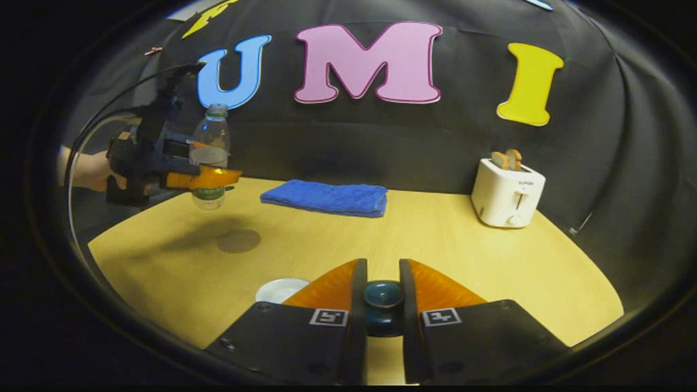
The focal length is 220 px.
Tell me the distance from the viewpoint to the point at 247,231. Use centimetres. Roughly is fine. 47 cm
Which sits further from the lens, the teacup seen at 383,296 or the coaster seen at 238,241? the coaster
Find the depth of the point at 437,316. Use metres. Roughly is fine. 0.07 m
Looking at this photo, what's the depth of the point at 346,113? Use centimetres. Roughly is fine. 55 cm
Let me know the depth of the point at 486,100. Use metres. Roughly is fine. 0.42 m
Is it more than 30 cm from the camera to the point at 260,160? yes
